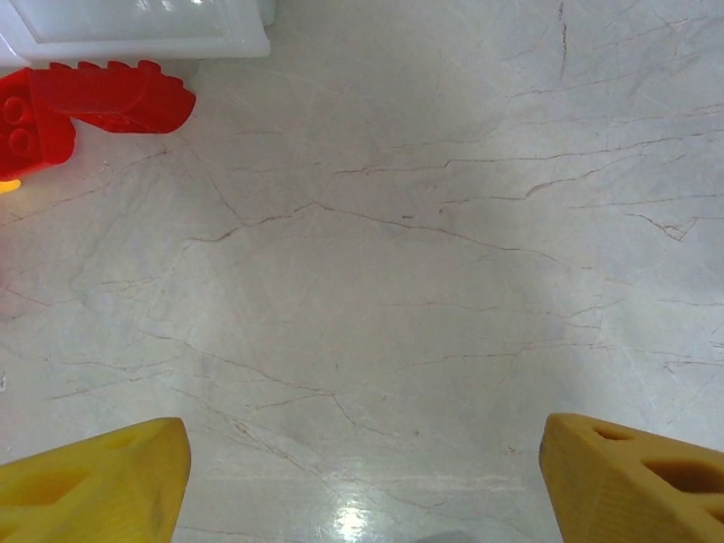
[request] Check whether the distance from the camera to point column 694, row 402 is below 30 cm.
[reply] yes
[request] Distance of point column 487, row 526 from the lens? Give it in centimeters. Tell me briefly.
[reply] Along the camera's viewing axis, point column 487, row 526 is 18.3 cm out.
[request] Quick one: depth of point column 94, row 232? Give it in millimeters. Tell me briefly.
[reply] Seen from the camera, point column 94, row 232 lies at a depth of 229 mm.
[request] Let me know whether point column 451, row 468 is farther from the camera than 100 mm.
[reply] yes
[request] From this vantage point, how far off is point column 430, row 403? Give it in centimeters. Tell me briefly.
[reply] From the viewpoint of this photo, point column 430, row 403 is 18.9 cm away.
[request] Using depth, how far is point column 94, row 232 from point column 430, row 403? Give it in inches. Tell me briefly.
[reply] distance from point column 94, row 232 to point column 430, row 403 is roughly 7.4 in
